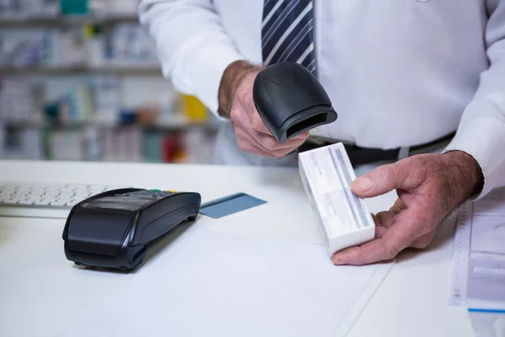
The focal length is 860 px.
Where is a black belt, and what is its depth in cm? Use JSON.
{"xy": [372, 152], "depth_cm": 111.6}
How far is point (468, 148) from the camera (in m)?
0.951
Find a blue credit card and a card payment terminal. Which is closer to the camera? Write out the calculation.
Blue credit card: pixel (230, 205), depth ≈ 100.4 cm
Card payment terminal: pixel (124, 224), depth ≈ 82.9 cm
Depths: 82.9 < 100.4
Answer: card payment terminal
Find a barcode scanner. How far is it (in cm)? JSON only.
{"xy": [291, 100], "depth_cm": 84.1}
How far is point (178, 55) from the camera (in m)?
1.181
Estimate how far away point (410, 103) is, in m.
1.081
